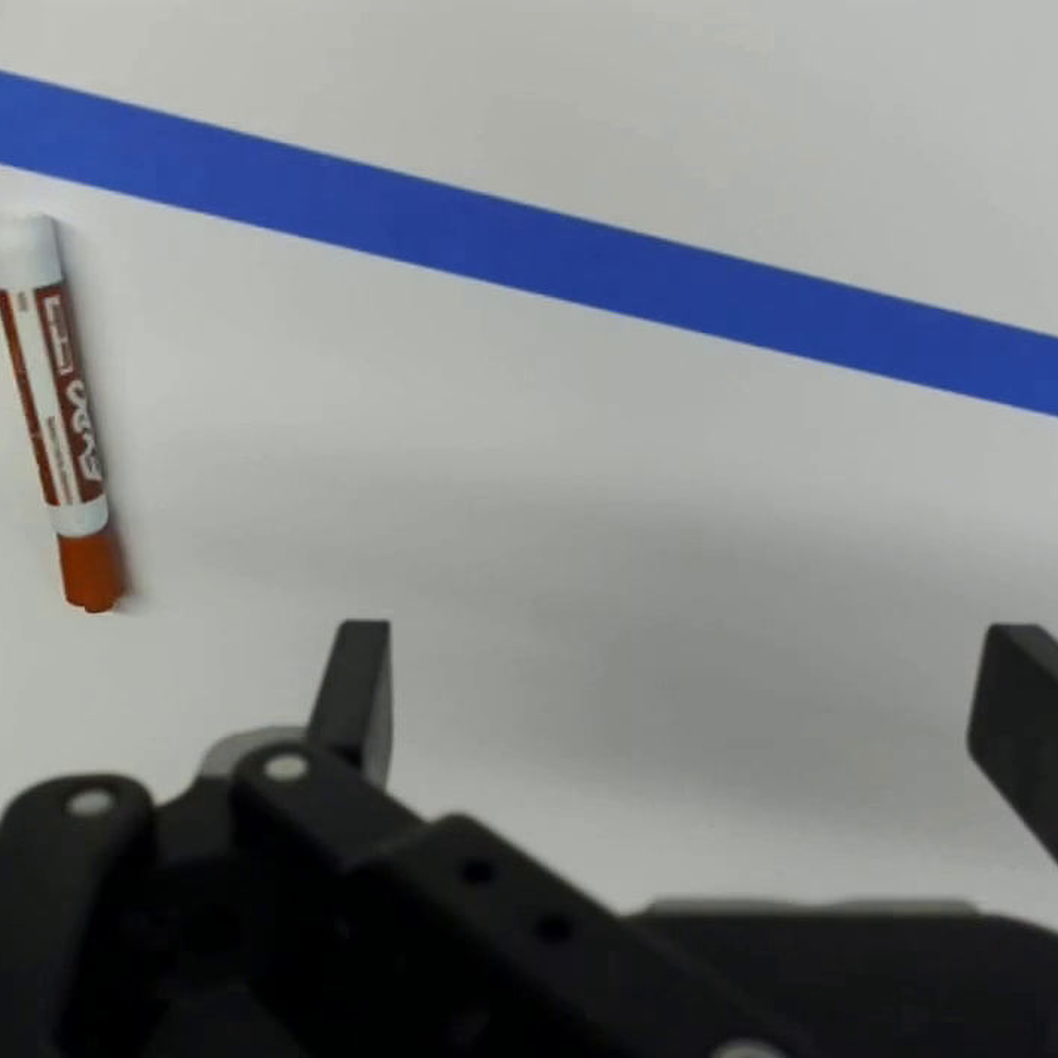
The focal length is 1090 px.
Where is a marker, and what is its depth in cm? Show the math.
Position in the image: (55, 412)
Edges: (17, 217), (95, 613)
Span in pixels = √((95 − 17)² + (613 − 217)²) = 404 px
Actual span ≈ 12.6 cm
Depth = focal length × actual span / span in pixels = 1090 × 12.6 / 404 = 34.0 cm
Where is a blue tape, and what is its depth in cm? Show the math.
Position in the image: (465, 222)
Edges: (450, 272), (470, 190)
Span in pixels = √((470 − 450)² + (272 − 190)²) = 84 px
Actual span ≈ 2.4 cm
Depth = focal length × actual span / span in pixels = 1090 × 2.4 / 84 = 31.1 cm
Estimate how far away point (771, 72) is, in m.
0.300
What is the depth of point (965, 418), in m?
0.350
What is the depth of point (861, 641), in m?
0.388
